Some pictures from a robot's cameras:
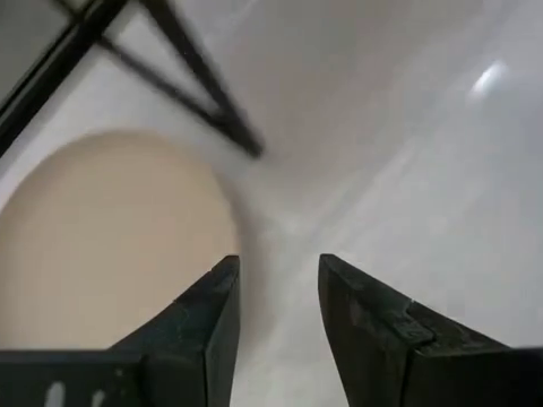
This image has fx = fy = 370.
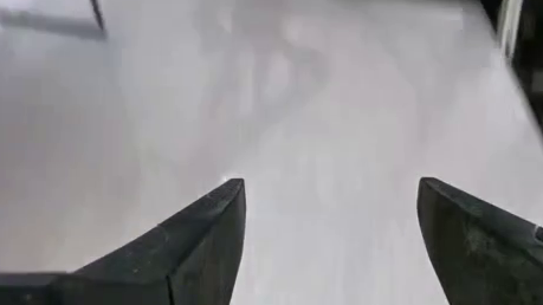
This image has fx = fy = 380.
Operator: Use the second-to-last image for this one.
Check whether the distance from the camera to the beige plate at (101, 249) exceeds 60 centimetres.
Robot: no
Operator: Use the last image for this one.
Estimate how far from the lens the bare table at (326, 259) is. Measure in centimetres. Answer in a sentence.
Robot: The depth of the bare table at (326, 259) is 30.8 centimetres.
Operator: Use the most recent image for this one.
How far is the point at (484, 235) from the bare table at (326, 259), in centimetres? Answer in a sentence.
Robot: The estimated distance from the bare table at (326, 259) to the point at (484, 235) is 24.8 centimetres.
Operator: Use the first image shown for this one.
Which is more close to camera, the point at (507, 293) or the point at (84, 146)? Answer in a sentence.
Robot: When the point at (507, 293) and the point at (84, 146) are compared by distance to the camera, the closer is the point at (507, 293).
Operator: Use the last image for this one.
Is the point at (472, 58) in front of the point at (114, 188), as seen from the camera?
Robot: no
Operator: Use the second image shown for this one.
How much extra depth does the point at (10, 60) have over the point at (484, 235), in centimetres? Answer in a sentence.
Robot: The point at (10, 60) is more remote from the camera than the point at (484, 235) by 34.1 centimetres.
